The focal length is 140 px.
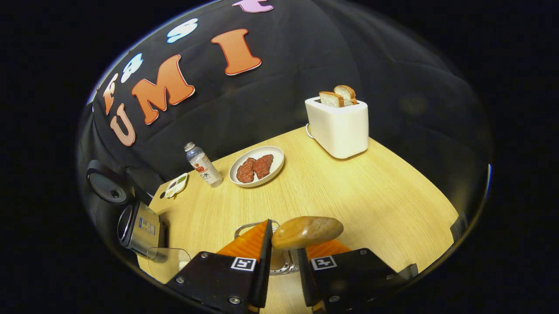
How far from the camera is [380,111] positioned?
0.51 metres

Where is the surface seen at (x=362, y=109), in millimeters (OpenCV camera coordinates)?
(183, -126, 252)

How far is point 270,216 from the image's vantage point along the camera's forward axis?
285 millimetres

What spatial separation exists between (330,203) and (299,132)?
0.39 meters

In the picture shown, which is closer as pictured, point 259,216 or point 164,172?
point 259,216

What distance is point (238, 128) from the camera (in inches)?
23.02

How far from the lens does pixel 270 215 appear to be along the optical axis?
0.29 meters

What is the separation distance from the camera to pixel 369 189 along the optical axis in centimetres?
24.8

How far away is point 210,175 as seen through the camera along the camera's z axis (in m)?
0.41

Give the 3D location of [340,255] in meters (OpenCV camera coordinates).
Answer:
(0.041, 0.075, 0.067)

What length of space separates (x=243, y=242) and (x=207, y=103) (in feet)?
1.94

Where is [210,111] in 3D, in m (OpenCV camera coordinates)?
(-0.299, -0.231, 0.513)

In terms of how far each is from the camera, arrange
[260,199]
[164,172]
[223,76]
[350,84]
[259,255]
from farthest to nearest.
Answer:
[164,172] > [350,84] > [223,76] > [260,199] > [259,255]

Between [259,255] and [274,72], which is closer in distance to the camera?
[259,255]

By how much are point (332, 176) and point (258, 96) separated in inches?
17.62

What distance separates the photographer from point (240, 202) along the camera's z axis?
1.148ft

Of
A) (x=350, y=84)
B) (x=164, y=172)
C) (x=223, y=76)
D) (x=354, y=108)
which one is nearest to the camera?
(x=354, y=108)

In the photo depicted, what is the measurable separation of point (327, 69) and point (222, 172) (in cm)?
67.5

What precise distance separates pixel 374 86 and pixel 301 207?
0.66 m

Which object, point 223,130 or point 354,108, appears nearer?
point 354,108

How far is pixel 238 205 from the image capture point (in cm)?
34.1

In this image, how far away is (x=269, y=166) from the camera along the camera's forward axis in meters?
0.43

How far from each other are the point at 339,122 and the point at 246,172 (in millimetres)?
313
